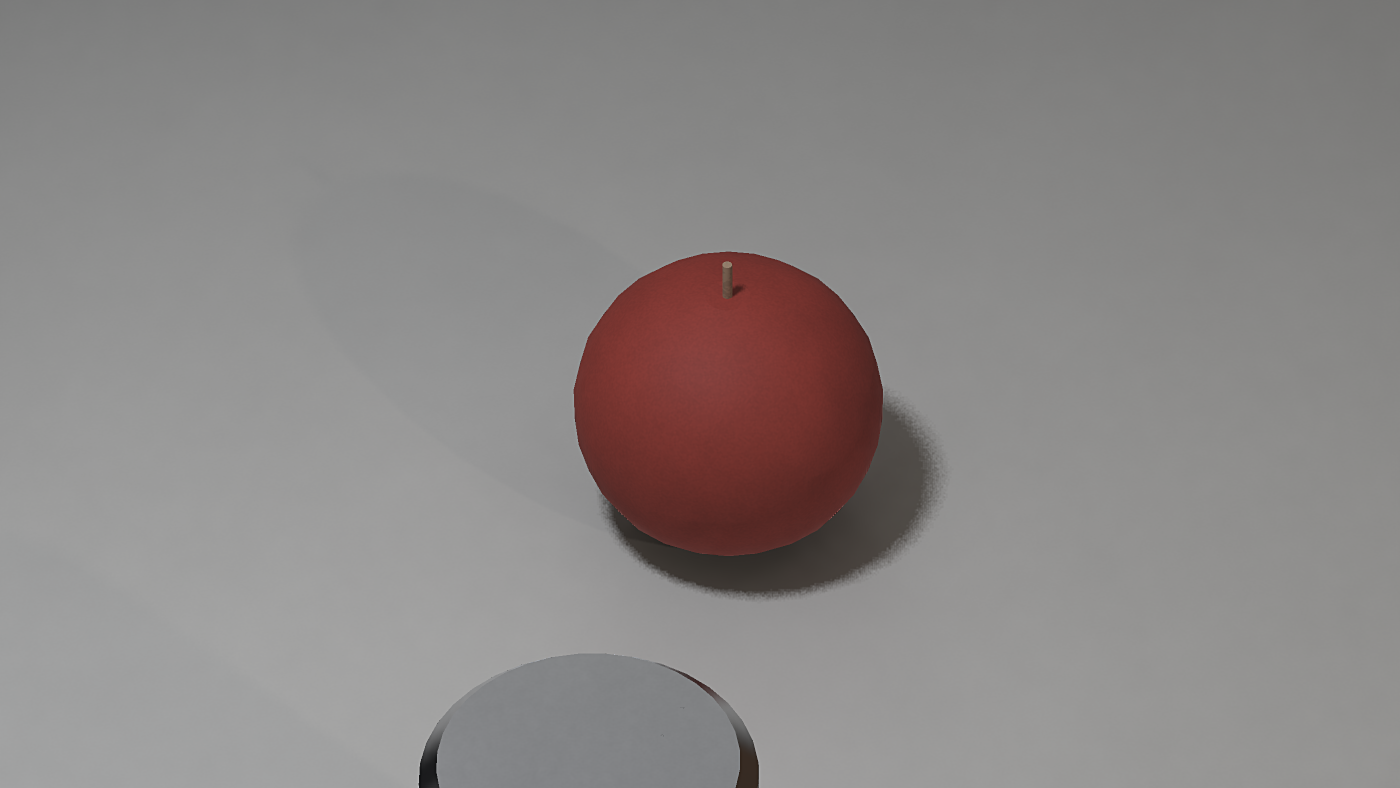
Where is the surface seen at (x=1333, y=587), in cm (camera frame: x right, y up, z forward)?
(16.3, -5.0, 125.8)

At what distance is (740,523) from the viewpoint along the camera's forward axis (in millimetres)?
1233

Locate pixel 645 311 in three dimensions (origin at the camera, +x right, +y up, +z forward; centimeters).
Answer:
(-1.4, 2.1, 123.7)

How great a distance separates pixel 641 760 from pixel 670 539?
19.0cm

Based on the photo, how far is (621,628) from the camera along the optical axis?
4.099 ft

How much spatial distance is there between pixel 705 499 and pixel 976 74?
23.9 cm

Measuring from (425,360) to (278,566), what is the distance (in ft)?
0.287

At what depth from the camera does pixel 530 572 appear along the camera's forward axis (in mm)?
1265

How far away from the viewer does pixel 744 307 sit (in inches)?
48.45

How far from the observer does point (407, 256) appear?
1.360 metres

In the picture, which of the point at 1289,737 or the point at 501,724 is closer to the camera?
the point at 501,724

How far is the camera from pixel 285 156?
139.4 centimetres

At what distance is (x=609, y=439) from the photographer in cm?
123.5

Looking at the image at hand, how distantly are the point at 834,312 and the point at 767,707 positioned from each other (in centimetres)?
10.2

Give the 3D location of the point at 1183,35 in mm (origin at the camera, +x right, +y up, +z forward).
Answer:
(141, 105, 1432)

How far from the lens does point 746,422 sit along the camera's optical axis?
121.9 cm

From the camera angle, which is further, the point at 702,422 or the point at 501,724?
the point at 702,422

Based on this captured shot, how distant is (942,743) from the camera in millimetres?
1218

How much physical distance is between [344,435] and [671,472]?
11.9 centimetres

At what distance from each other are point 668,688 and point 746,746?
0.023 meters
